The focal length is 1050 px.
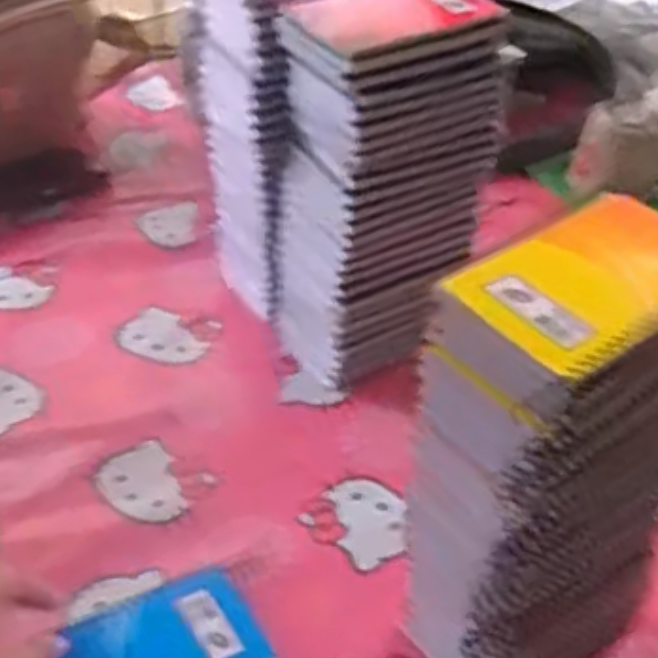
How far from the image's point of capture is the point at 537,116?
118.6 cm

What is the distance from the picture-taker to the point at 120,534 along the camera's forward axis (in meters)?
0.723

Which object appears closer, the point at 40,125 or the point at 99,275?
the point at 99,275

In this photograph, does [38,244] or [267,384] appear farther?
[38,244]

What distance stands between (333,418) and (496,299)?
357 mm

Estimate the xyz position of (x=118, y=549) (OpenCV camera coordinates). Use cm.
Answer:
(-14.3, 14.9, 70.9)

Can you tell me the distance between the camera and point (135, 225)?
0.998m

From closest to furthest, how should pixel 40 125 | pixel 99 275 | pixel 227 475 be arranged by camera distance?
1. pixel 227 475
2. pixel 99 275
3. pixel 40 125

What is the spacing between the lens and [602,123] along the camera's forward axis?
102.1 centimetres

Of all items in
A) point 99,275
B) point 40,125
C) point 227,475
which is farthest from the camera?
point 40,125

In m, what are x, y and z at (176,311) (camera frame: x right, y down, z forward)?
(-0.131, -0.015, 0.908)

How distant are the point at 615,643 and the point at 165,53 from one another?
88.5 centimetres

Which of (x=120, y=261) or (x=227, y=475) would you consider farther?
(x=120, y=261)

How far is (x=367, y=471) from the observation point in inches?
30.43

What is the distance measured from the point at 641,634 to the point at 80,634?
13.73 inches

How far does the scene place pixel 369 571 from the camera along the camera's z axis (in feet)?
2.305

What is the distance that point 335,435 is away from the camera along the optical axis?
802mm

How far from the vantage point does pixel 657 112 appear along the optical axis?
3.448 feet

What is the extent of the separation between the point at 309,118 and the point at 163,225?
28.9cm

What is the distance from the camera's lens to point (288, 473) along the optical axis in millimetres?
772

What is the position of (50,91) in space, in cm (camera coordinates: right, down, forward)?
(-27.7, -23.6, 105.8)

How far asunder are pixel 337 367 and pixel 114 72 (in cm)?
56.2

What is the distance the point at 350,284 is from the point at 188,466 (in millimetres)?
182
